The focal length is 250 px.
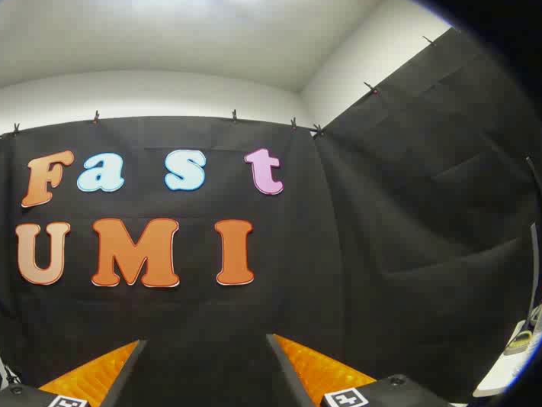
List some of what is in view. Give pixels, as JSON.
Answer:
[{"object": "white shelf", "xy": [504, 373]}]

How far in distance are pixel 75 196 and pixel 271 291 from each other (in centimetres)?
109.3

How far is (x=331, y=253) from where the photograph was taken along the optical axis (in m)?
1.25

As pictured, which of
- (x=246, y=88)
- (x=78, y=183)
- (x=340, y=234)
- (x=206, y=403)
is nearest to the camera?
(x=206, y=403)

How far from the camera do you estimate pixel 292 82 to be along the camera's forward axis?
293.9cm

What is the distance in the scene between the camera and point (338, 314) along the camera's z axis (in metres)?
1.12

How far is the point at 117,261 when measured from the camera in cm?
89.3

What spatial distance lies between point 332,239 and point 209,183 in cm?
71.2

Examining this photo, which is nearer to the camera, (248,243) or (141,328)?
(141,328)

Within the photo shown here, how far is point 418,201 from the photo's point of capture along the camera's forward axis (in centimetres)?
100.2

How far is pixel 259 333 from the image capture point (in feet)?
3.20

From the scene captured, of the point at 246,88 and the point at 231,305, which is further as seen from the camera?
the point at 246,88

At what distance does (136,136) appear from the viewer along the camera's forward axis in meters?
1.24

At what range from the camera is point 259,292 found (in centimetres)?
105.3

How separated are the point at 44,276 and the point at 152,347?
2.156 feet

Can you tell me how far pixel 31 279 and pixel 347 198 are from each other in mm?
1715

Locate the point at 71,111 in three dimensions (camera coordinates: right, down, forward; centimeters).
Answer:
(-197.8, -127.7, 187.0)

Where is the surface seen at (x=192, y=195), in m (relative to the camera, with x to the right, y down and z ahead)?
(-0.369, -0.051, 1.147)
